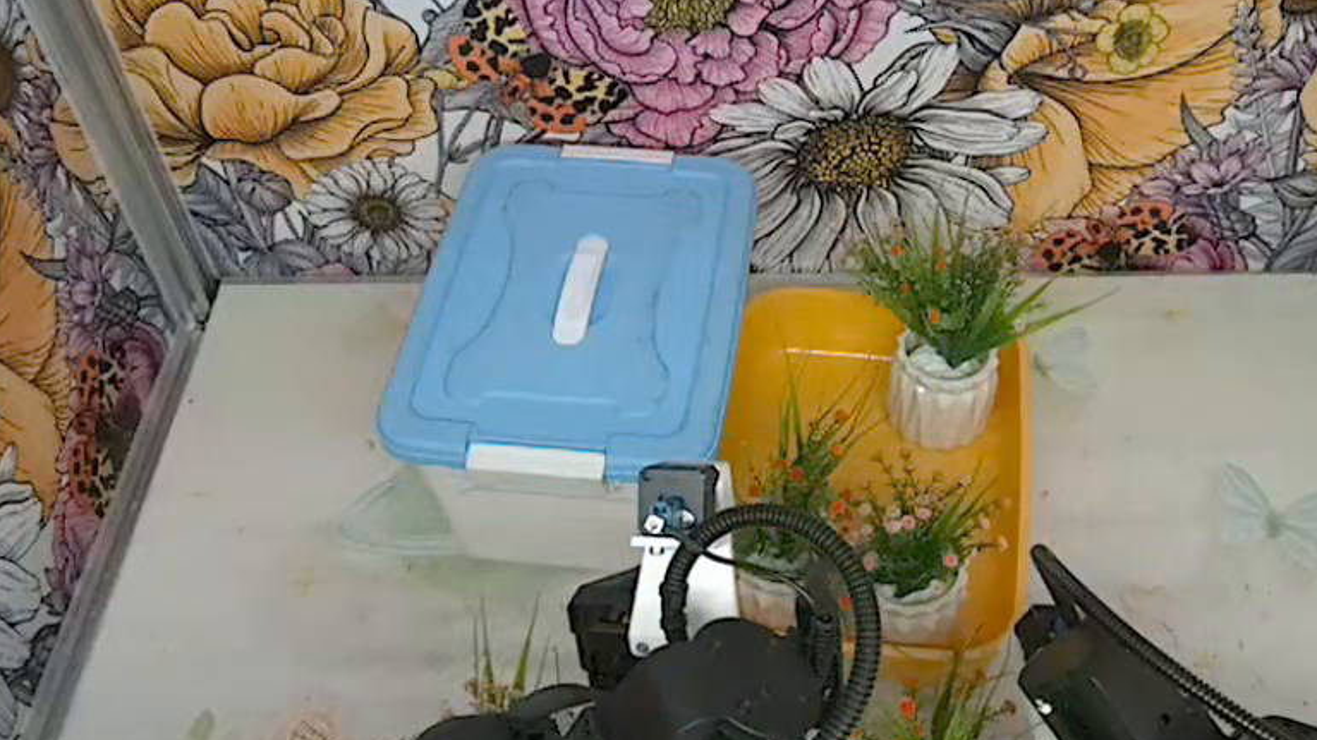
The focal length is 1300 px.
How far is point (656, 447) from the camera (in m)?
0.896
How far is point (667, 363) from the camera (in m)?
0.942
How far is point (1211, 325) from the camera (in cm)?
123.5
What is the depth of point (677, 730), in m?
0.465
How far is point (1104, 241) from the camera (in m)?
1.254
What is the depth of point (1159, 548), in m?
1.058
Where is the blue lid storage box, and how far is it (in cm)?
(576, 316), 96.8 cm
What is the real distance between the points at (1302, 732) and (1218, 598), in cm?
42.5
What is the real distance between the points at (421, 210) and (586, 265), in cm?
30.6
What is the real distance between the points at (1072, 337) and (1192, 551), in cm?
24.2
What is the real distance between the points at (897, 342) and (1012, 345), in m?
0.100
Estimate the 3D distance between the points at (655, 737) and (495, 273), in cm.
59.3
